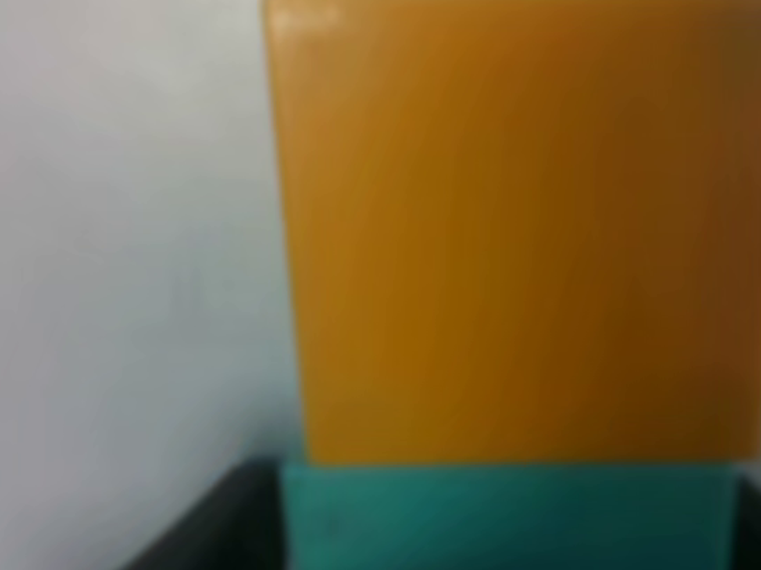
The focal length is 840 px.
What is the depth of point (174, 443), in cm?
11.0
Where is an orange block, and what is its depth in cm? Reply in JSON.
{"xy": [535, 175], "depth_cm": 7.4}
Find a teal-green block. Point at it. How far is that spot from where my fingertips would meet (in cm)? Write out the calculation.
Where the fingertips would meet: at (455, 498), depth: about 12.0 cm
Teal-green block: at (532, 542), depth: about 8.8 cm
Forward = object depth - fingertip depth = 8.8 - 12.0 = -3.2 cm
Right of the fingertips: about 0.7 cm
Down from the fingertips: about -0.3 cm
Distance = sqrt(forward^2 + right^2 + down^2) = sqrt((-3.2)^2 + 0.7^2 + (-0.3)^2) = 3.3 cm
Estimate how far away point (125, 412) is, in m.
0.109
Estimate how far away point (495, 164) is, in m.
0.074
